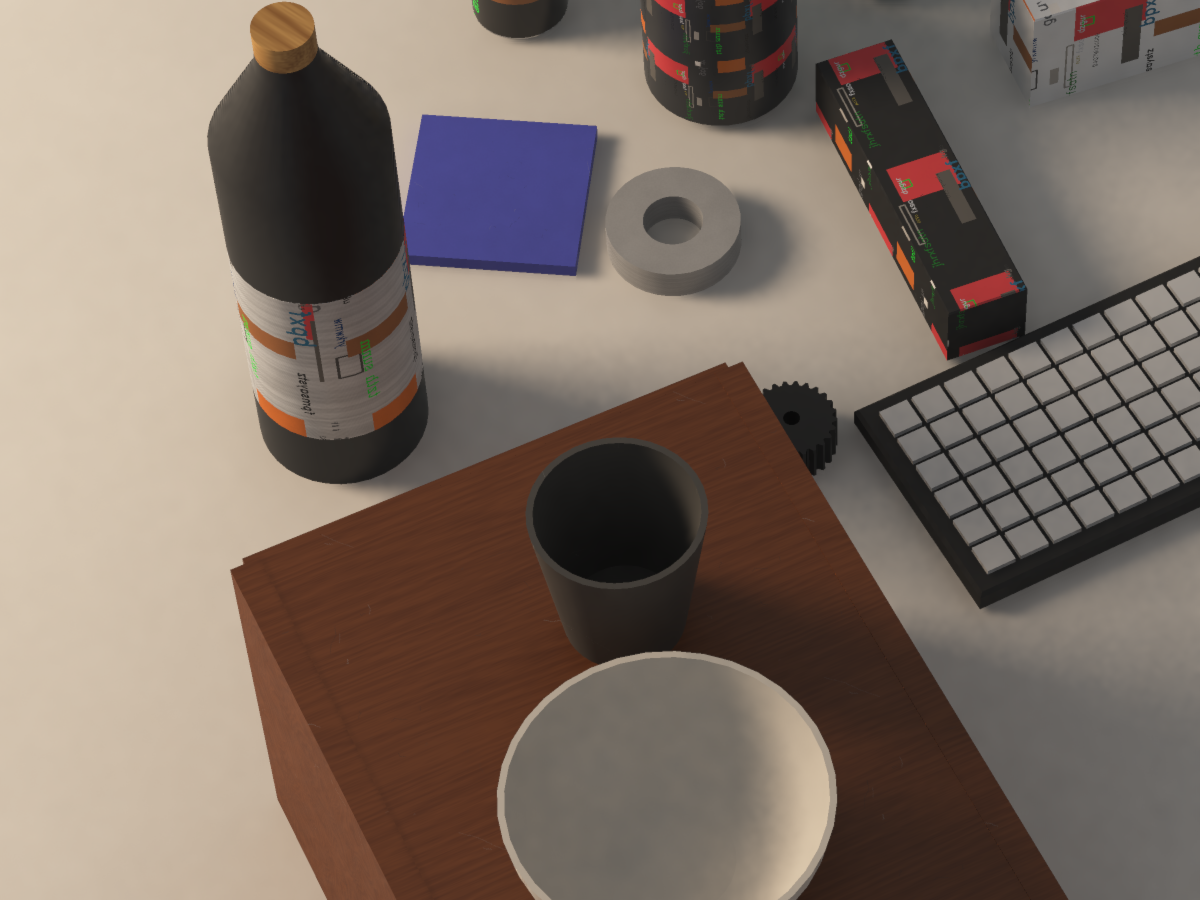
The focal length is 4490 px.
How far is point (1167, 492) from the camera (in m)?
2.260
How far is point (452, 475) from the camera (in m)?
2.054
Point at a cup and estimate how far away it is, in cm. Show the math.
Position in the image: (619, 544)
Edge pixels: (602, 439), (643, 652)
Size in the image = sqrt((643 - 602)**2 + (652 - 439)**2) = 217 px
Real size ~ 9.6 cm
Depth = focal length * real size / size in the image = 4490 * 9.6 / 217 = 198.6 cm
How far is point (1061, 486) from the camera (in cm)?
226.2
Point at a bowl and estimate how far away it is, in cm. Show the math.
Position in the image: (667, 785)
Edge pixels: (500, 775), (835, 775)
Size in the image = 835 - 500 = 335 px
Real size ~ 14.1 cm
Depth = focal length * real size / size in the image = 4490 * 14.1 / 335 = 189.0 cm
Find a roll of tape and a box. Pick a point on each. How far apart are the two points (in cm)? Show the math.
Roll of tape: at (673, 260), depth ~ 235.2 cm
Box: at (920, 200), depth ~ 233.9 cm
Gap in the image plane ~ 13.2 cm
Depth gap = 235.2 - 233.9 = 1.3 cm
Straight-line distance = sqrt(gap in the image plane**2 + depth gap**2) = sqrt(13.2**2 + 1.3**2) = 13.3 cm
